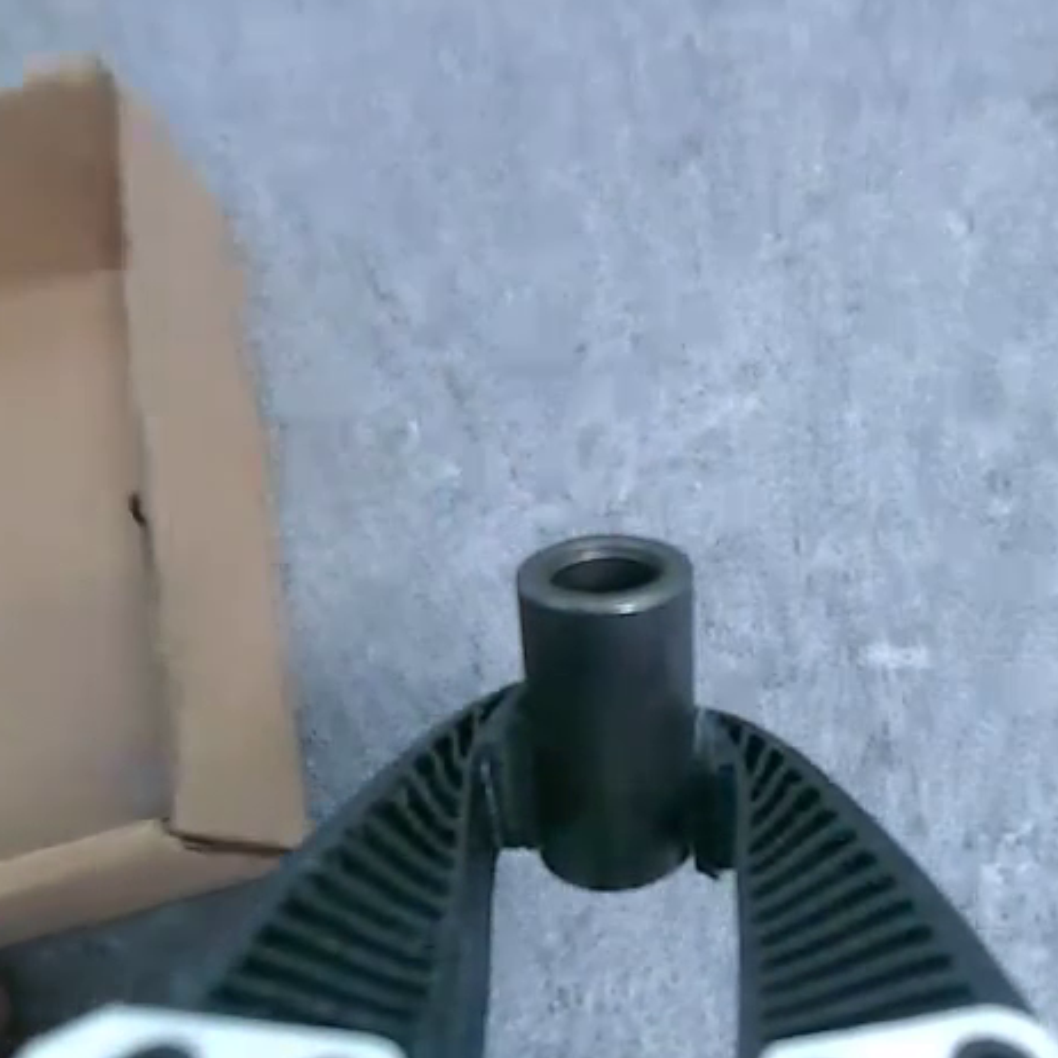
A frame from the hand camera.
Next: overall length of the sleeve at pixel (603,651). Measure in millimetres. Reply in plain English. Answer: The longest visible dimension of the sleeve at pixel (603,651) is 40 mm.
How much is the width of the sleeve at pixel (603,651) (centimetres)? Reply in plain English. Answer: The breadth of the sleeve at pixel (603,651) is about 1.9 cm.
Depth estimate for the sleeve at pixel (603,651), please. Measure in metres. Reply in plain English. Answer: The sleeve at pixel (603,651) lies at roughly 0.108 m from the camera.
